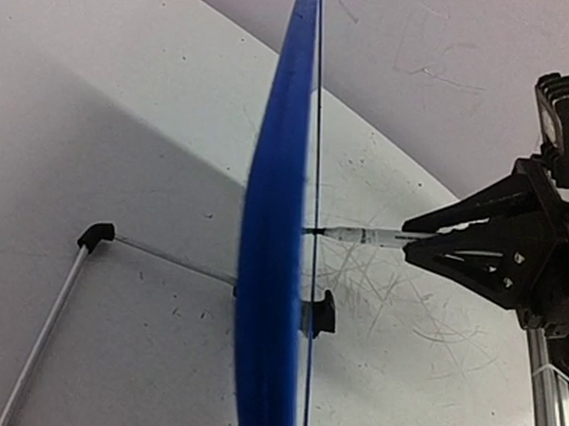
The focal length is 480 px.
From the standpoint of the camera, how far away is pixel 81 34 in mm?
433

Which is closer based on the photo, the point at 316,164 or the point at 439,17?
the point at 316,164

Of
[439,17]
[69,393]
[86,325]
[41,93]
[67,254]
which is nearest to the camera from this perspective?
[69,393]

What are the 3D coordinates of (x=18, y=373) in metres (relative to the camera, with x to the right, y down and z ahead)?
(-0.127, 0.075, 0.194)

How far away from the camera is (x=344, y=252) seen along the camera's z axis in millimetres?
416

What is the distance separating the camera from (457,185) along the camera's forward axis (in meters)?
0.713

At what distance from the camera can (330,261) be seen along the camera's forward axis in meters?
0.396

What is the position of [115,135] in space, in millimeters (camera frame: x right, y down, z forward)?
(-132, -61, 355)

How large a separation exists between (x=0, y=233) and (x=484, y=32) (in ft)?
2.093

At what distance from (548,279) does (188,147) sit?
294 millimetres

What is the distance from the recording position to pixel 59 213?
0.275 m

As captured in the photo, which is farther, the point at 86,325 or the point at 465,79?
the point at 465,79

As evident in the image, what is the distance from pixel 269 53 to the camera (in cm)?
67.0

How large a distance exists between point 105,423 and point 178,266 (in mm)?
120

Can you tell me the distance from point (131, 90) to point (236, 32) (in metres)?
0.296

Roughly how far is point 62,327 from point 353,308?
0.224 metres

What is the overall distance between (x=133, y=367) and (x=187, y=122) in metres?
0.250

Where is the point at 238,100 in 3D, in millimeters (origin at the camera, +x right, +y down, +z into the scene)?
(-50, -123, 511)

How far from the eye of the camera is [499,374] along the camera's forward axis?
1.374 feet

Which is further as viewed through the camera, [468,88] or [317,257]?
[468,88]

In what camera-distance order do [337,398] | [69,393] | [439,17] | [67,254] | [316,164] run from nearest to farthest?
1. [69,393]
2. [67,254]
3. [337,398]
4. [316,164]
5. [439,17]

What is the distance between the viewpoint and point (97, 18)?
47.2 cm

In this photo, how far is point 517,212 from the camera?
10.07 inches
